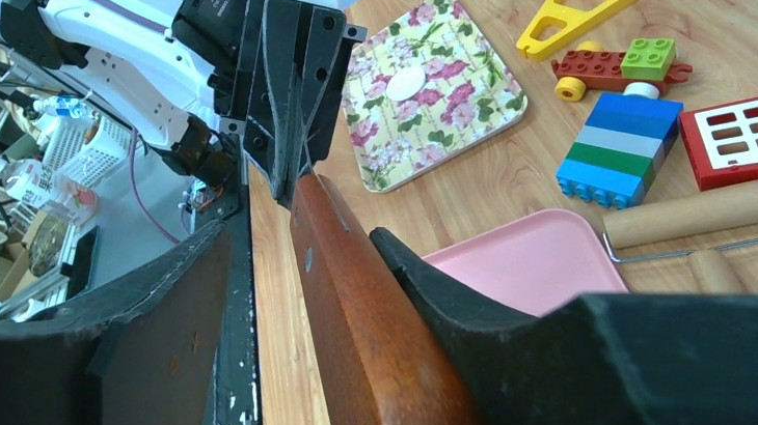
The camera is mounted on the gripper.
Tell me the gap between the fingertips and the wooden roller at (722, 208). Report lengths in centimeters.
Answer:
35.2 cm in a straight line.
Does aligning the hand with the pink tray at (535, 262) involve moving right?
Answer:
yes
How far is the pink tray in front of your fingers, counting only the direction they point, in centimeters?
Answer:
Around 12.3 cm forward.
